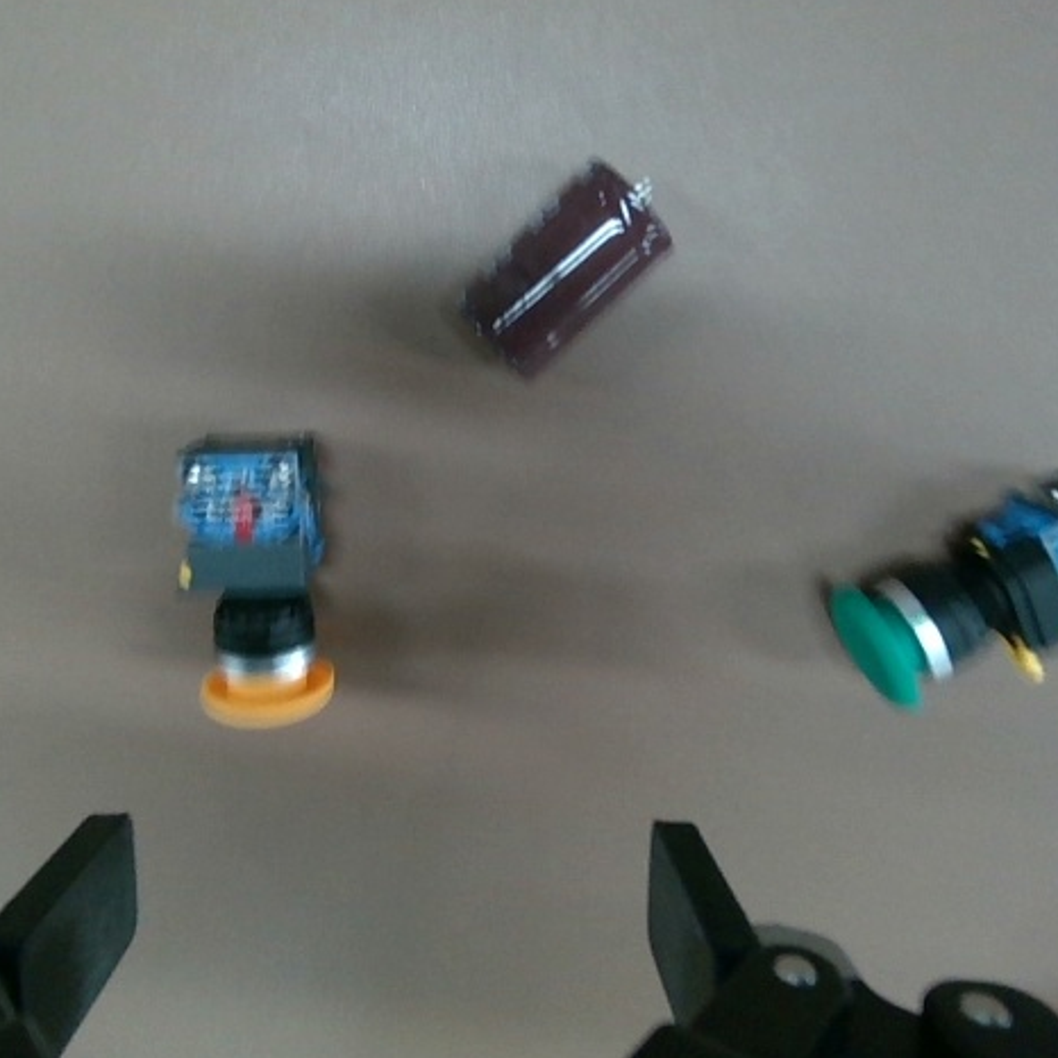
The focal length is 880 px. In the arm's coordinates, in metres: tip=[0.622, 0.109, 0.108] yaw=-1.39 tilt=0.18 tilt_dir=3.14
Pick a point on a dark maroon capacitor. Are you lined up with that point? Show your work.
Dark maroon capacitor: pixel (600, 234)
Going straight down, the gripper lands at: (430, 610)
Offset right in the picture ≈ 0.044 m
Offset up in the picture ≈ 0.110 m
Picture right, in the arm's axes = (cos(yaw), sin(yaw)) = (cos(-1.39), sin(-1.39)) = (0.180, -0.984)
Picture up, in the arm's axes = (-sin(yaw), cos(yaw)) = (0.984, 0.180)
Move = offset right * picture right + offset up * picture up = 0.044 * (0.180, -0.984) + 0.110 * (0.984, 0.180) = (0.116, -0.023) m
New position = tip + move = (0.622, 0.109) + (0.116, -0.023) = (0.738, 0.086) m
Length of the move = sqrt(0.116^2 + (-0.023)^2) = 0.118 m
Lined up (within 0.02 m)? 0.118 >= 0.02, so no
